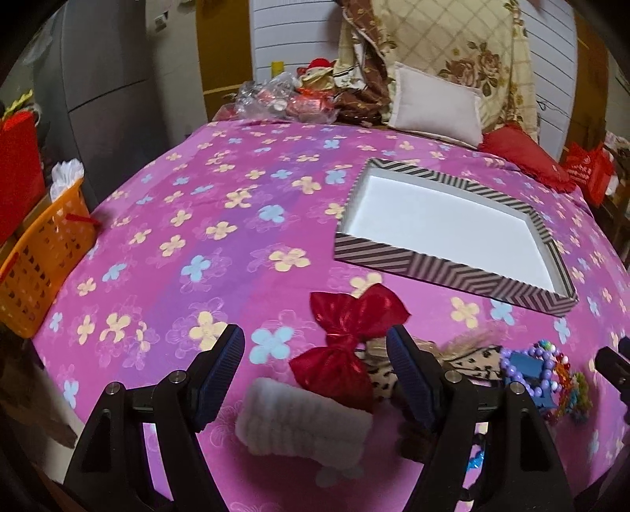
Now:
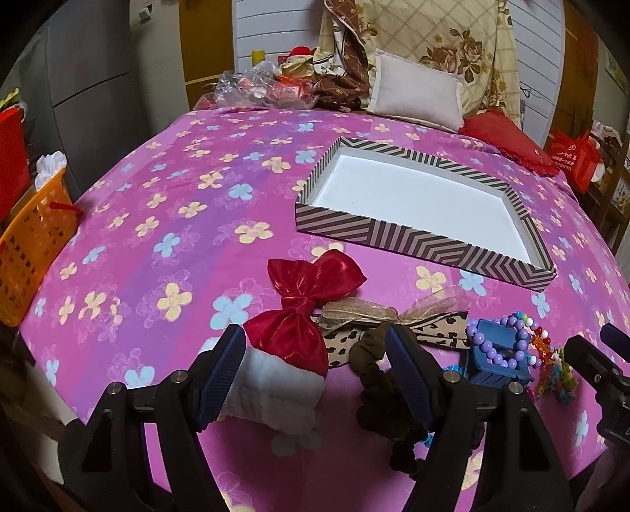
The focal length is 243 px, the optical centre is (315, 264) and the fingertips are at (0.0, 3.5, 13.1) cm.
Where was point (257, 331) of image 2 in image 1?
[302, 367]
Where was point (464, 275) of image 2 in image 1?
[494, 305]
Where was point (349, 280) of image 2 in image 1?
[394, 316]
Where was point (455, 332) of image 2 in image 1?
[490, 365]
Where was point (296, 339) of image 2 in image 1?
[343, 377]
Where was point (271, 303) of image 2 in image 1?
[313, 337]
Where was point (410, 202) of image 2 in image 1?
[441, 228]
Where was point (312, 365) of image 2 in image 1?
[358, 402]
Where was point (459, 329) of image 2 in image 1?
[493, 362]
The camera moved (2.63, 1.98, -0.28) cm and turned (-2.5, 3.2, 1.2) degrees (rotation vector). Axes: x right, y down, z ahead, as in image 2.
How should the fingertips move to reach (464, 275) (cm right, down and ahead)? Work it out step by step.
In image 1: (494, 305)
Lens distortion: too large to triangulate
Estimated depth ≈ 22.8 cm
Right of the camera ≈ 16.1 cm
Down from the camera ≈ 1.2 cm
Offset = (right, down, depth) - fingertips = (16.1, 1.2, 22.8) - (0.0, 3.5, 13.1) = (16.1, -2.3, 9.7) cm
Is that point where the fingertips would close? no
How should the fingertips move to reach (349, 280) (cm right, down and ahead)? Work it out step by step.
In image 1: (394, 316)
Lens distortion: too large to triangulate
Estimated depth ≈ 19.0 cm
Right of the camera = (x - centre x) × depth / focal length = (349 - 315) × 19.0 / 243 = 2.7 cm
Down from the camera = (y - centre y) × depth / focal length = (280 - 264) × 19.0 / 243 = 1.3 cm
Offset = (right, down, depth) - fingertips = (2.7, 1.3, 19.0) - (0.0, 3.5, 13.1) = (2.7, -2.2, 5.9) cm
Is that point where the fingertips would close? no
